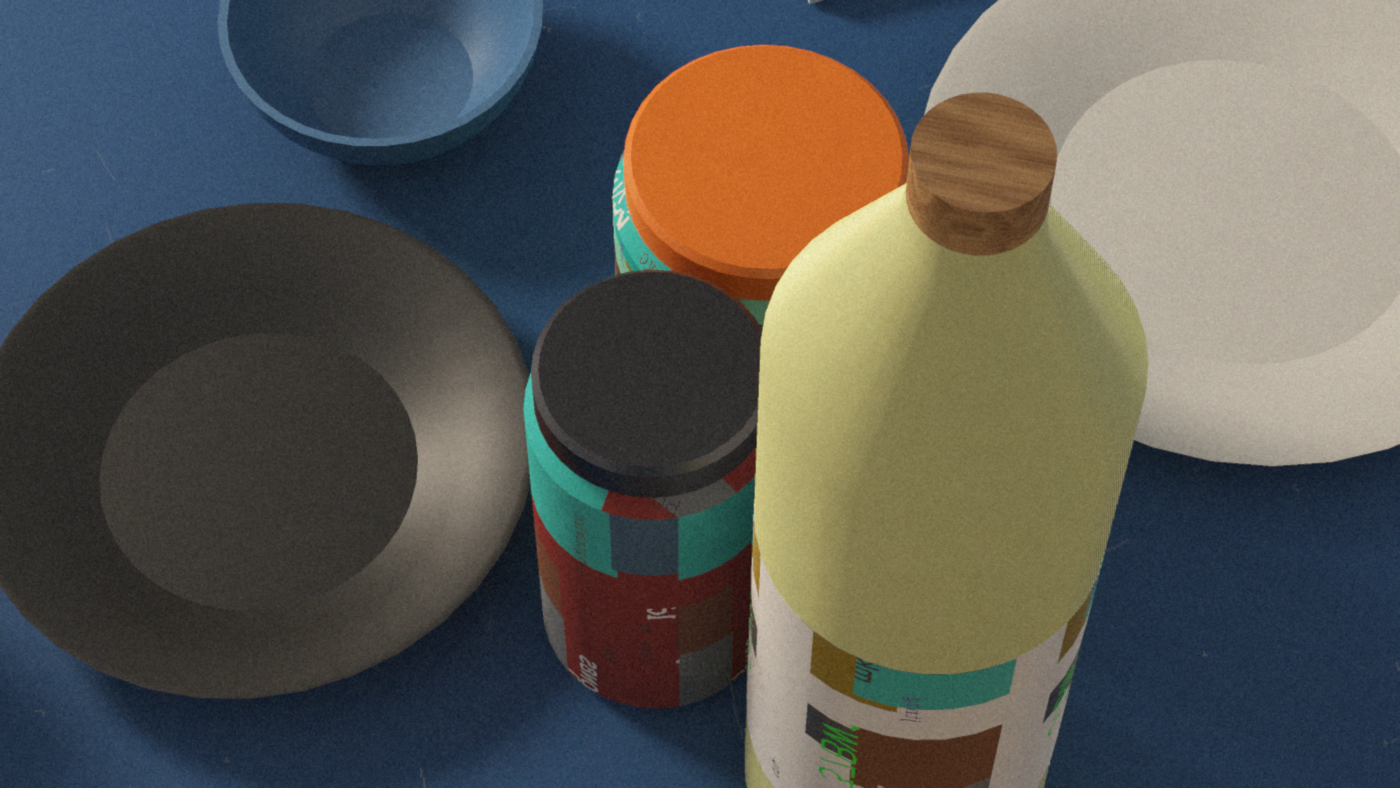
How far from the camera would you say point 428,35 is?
3.297 ft

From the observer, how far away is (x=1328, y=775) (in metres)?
0.872

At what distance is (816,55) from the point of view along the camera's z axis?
842mm

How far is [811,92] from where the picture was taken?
83.6 centimetres

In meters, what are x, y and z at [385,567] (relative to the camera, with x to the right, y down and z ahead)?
(-0.095, 0.053, 0.899)

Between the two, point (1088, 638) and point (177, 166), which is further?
point (177, 166)

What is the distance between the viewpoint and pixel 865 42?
1009 millimetres

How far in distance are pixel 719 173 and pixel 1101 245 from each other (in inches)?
7.43

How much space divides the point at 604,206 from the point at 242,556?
17.0cm

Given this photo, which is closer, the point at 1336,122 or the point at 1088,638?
the point at 1088,638

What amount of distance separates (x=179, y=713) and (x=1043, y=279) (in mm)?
361

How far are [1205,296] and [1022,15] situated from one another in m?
0.117

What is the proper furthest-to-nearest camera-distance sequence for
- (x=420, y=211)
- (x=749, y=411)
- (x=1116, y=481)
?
(x=420, y=211), (x=749, y=411), (x=1116, y=481)

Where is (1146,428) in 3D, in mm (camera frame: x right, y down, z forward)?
(137, 11, 911)

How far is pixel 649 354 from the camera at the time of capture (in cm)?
77.7

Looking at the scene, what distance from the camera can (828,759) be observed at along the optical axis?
77.8 centimetres

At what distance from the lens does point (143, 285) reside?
3.083ft
